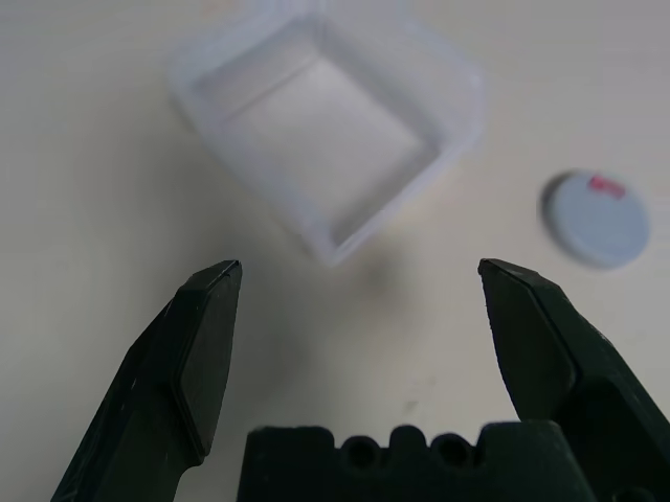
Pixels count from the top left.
The camera's distance to the spot at pixel <520, 107> comes out to 23.1 centimeters.
The distance from the spot at pixel <632, 190> to the spot at pixel <200, 344> is 23.0 centimeters.
The camera is separated from the spot at pixel <632, 190> by 21.3 centimeters.
The spot at pixel <306, 252> lies at roughly 19.2 centimeters from the camera.
The photo places the spot at pixel <101, 345> at a depth of 17.0 centimeters.
